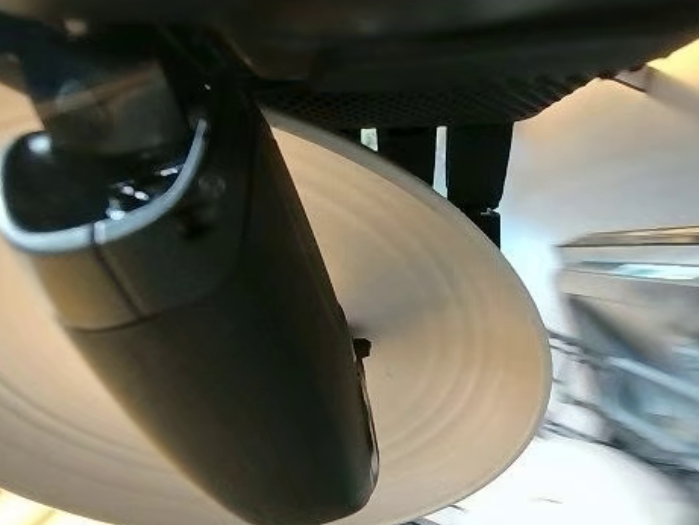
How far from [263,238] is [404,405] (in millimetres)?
124

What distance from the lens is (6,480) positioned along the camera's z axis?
0.598ft

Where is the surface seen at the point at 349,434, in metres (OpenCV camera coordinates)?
(0.000, 0.033, 0.085)

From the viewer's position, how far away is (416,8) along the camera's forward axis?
0.05 m

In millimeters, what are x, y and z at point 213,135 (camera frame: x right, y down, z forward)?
(-15, -14, 52)

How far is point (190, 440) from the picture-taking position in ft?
0.23

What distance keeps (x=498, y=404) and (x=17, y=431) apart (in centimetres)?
18.6

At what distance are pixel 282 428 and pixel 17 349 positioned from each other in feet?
0.45

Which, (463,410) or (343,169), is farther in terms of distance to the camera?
(463,410)

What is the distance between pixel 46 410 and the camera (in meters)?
0.18

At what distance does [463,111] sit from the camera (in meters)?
0.08

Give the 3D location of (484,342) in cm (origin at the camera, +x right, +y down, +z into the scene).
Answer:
(3.9, 2.3, 12.9)

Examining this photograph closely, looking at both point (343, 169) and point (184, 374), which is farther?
point (343, 169)

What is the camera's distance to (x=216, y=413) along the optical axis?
0.220 ft

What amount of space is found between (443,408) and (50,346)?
139 millimetres

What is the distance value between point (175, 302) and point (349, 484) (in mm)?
58

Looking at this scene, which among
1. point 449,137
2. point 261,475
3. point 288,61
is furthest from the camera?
point 449,137

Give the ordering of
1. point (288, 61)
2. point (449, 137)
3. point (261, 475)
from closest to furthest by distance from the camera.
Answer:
point (288, 61), point (261, 475), point (449, 137)

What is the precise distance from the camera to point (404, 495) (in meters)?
0.18

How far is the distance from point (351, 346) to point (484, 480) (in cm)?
11.2

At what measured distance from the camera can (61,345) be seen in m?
0.16

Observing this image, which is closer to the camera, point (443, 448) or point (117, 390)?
point (117, 390)

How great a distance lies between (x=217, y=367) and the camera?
0.06m
